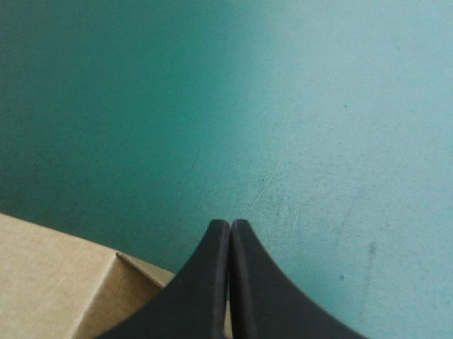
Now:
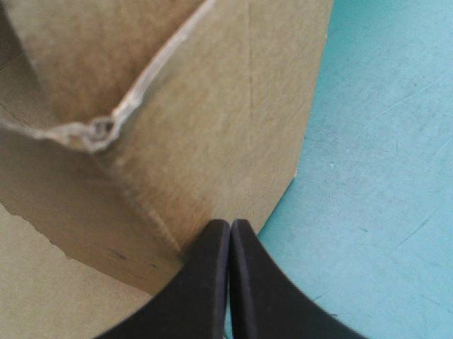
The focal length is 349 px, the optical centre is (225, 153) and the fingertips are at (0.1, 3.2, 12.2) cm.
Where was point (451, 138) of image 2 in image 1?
[298, 213]
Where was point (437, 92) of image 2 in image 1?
[278, 180]
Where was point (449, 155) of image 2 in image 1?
[300, 228]
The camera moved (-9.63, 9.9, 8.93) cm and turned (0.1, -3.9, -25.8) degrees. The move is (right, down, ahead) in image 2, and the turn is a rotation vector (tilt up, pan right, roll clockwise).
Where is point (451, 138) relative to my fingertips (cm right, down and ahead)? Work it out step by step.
In image 1: (298, 213)
Lens distortion: small
Without the rotation = (298, 213) rotated by (-0.1, 3.9, 25.8) degrees = (288, 246)
Disparity in x = 288 - 451 = -163 px
Pixels from centre = 288 - 225 = 63 px
Depth = (focal length * move right - pixels from centre * move ahead) / disparity = (349 * (-9.63) - 63 * 8.93) / (-163) = (-3360.87 - 562.59) / (-163) = -3923.46 / (-163) = 24.1 cm
Right of the camera ~ 15.4 cm
Down from the camera ~ -1.0 cm
From the fingertips = (right, down, depth) - fingertips = (15.4, -1.0, 24.1) - (0.1, 3.2, 12.2) = (15.3, -4.2, 11.9) cm
Between the fingers? no
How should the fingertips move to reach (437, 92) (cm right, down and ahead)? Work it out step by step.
In image 1: (278, 180)
Lens distortion: small
Without the rotation = (278, 180) rotated by (-0.1, 3.9, 25.8) degrees = (284, 207)
Disparity in x = 284 - 437 = -153 px
Pixels from centre = 284 - 225 = 59 px
Depth = (focal length * move right - pixels from centre * move ahead) / disparity = (349 * (-9.63) - 59 * 8.93) / (-153) = (-3360.87 - 526.87) / (-153) = -3887.74 / (-153) = 25.4 cm
Right of the camera ~ 15.2 cm
Down from the camera ~ -4.3 cm
From the fingertips = (right, down, depth) - fingertips = (15.2, -4.3, 25.4) - (0.1, 3.2, 12.2) = (15.1, -7.5, 13.2) cm
Between the fingers? no
